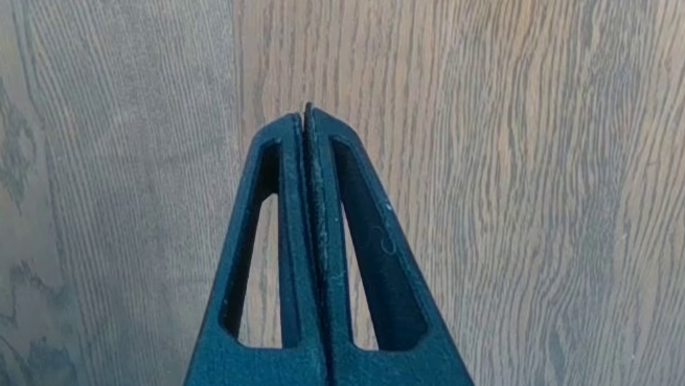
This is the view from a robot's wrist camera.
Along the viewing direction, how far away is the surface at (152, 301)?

Approximately 470 millimetres

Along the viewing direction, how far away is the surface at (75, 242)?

Approximately 444 millimetres

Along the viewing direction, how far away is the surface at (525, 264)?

Approximately 495 millimetres

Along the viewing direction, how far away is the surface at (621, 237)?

Approximately 496 millimetres

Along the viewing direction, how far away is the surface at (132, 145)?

Approximately 421 millimetres

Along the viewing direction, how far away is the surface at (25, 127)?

Approximately 407 millimetres

